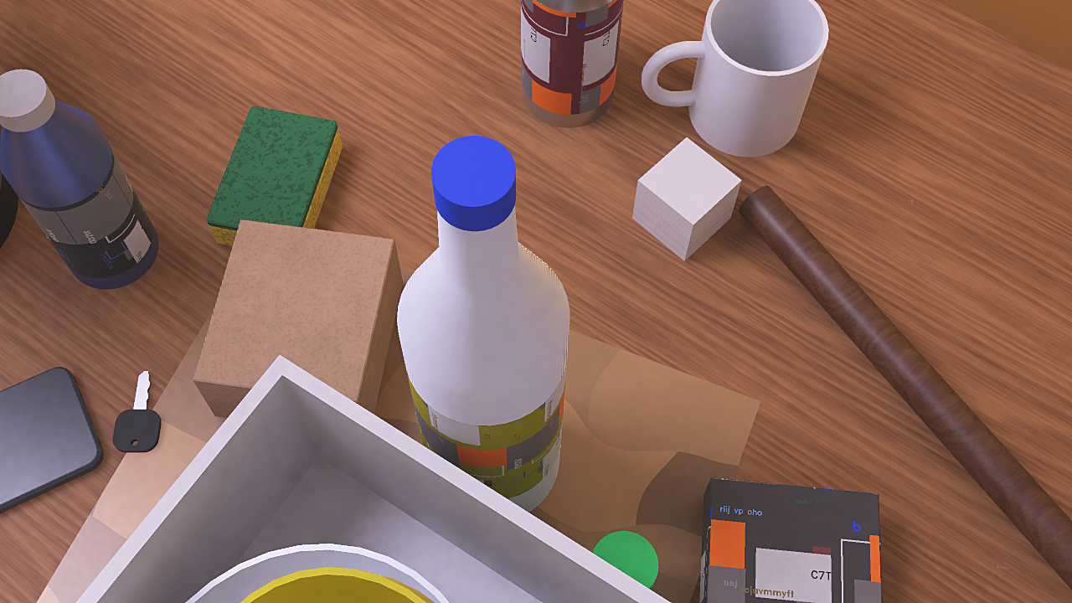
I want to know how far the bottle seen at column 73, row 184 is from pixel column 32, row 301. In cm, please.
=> 12.7 cm
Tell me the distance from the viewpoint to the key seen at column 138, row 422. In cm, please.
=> 69.9 cm
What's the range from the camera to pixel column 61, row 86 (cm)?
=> 81.2 cm
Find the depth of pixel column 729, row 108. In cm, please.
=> 75.2 cm
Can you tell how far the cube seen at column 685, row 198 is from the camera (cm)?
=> 72.3 cm
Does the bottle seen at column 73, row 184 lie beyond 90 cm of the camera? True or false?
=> false
